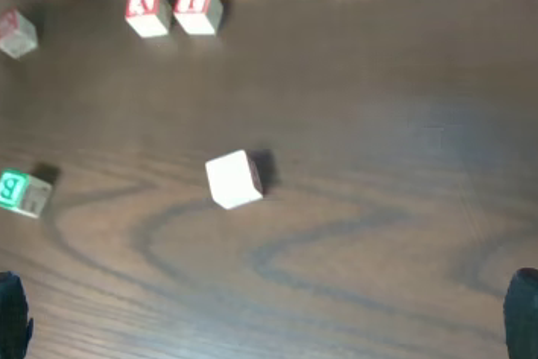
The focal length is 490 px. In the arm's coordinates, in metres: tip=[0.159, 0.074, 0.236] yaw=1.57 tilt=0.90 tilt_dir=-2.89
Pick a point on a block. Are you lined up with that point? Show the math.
Block: pixel (230, 169)
Where the gripper would land if lowered vertically: (374, 343)
Offset right in the image ~ -0.089 m
Offset up in the image ~ 0.114 m
Image right, in the arm's axes = (cos(yaw), sin(yaw)) = (cos(1.57), sin(1.57)) = (0.001, 1.000)
Image up, in the arm's axes = (-sin(yaw), cos(yaw)) = (-1.000, 0.001)
Move = offset right * image right + offset up * image up = -0.089 * (0.001, 1.000) + 0.114 * (-1.000, 0.001) = (-0.114, -0.089) m
Target = tip + move = (0.159, 0.074) + (-0.114, -0.089) = (0.045, -0.015) m
Distance to move = sqrt((-0.114)**2 + (-0.089)**2) = 0.145 m
Lined up (within 0.02 m)? 0.145 >= 0.02, so no
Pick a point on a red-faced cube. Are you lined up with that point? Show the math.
Red-faced cube: pixel (149, 9)
Where the gripper would land if lowered vertically: (374, 343)
Offset right in the image ~ -0.169 m
Offset up in the image ~ 0.271 m
Image right, in the arm's axes = (cos(yaw), sin(yaw)) = (cos(1.57), sin(1.57)) = (0.001, 1.000)
Image up, in the arm's axes = (-sin(yaw), cos(yaw)) = (-1.000, 0.001)
Move = offset right * image right + offset up * image up = -0.169 * (0.001, 1.000) + 0.271 * (-1.000, 0.001) = (-0.271, -0.169) m
Target = tip + move = (0.159, 0.074) + (-0.271, -0.169) = (-0.112, -0.095) m
Distance to move = sqrt((-0.271)**2 + (-0.169)**2) = 0.319 m
Lined up (within 0.02 m)? 0.319 >= 0.02, so no
